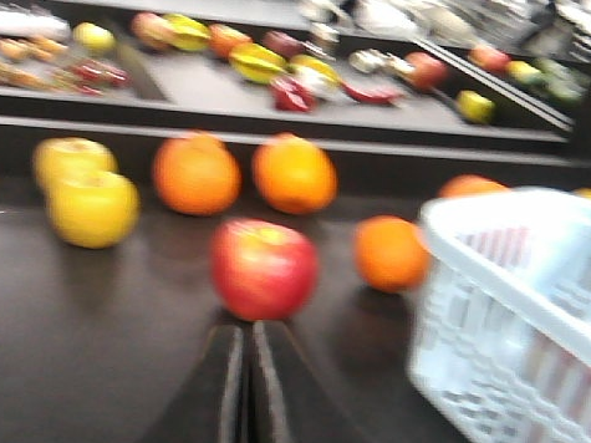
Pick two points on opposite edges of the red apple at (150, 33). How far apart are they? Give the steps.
Real span ≈ 7.3 cm
Edges: (145, 45), (160, 16)
Span in pixels = √((160 - 145)² + (45 - 16)²) = 33 px
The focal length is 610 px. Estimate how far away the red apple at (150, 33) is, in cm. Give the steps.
Distance from the camera = focal length × real span / span in pixels = 610 × 7.3 / 33 = 134.9 cm
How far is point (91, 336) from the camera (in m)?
0.511
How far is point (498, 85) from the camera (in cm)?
128.8
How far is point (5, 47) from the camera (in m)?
1.177
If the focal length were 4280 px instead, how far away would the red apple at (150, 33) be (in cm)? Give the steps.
Distance from the camera = focal length × real span / span in pixels = 4280 × 7.3 / 33 = 946.8 cm
